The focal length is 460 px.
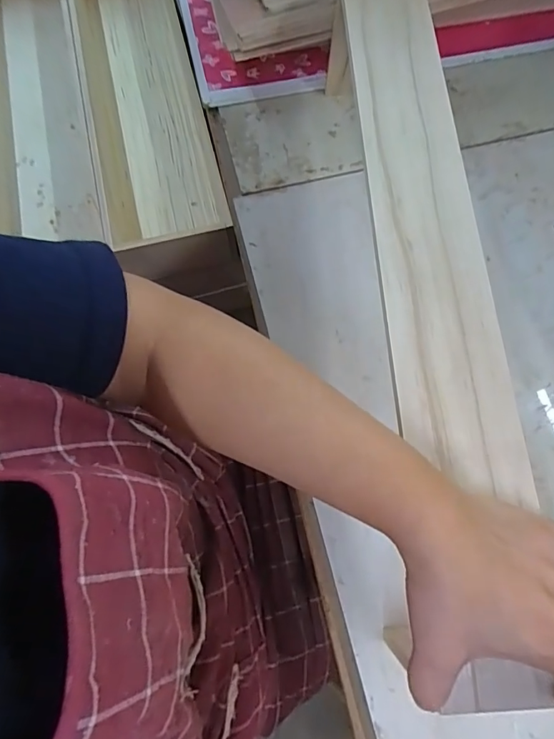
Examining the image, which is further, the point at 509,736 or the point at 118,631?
the point at 509,736

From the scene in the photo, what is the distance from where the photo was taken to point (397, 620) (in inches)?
14.79

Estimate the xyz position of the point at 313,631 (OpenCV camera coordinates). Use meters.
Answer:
(0.035, 0.248, 0.453)

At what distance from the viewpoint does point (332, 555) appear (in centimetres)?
39.6

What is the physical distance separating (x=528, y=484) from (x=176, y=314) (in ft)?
0.751

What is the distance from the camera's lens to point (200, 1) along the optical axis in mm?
559

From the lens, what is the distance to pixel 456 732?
1.180 ft

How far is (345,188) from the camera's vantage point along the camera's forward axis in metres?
0.491

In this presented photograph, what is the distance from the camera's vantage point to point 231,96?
1.676 ft

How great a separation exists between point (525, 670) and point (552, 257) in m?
0.379

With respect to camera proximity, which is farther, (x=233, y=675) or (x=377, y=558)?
(x=377, y=558)

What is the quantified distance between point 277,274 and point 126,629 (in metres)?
0.357

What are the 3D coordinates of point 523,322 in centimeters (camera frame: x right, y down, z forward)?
(24.1, -4.6, 44.0)

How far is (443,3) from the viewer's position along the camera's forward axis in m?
0.487

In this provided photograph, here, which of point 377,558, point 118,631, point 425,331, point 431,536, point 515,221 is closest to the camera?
point 118,631

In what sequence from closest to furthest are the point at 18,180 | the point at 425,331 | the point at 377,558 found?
the point at 425,331
the point at 377,558
the point at 18,180

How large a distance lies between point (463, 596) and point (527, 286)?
0.343m

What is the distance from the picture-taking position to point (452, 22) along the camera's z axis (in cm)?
52.1

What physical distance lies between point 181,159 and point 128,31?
0.311 metres

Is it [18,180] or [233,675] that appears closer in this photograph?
[233,675]

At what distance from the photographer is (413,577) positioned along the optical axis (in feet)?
0.761

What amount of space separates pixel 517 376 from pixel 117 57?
73.8 centimetres

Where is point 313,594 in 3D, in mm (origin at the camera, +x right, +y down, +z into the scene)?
(36, 220, 466)
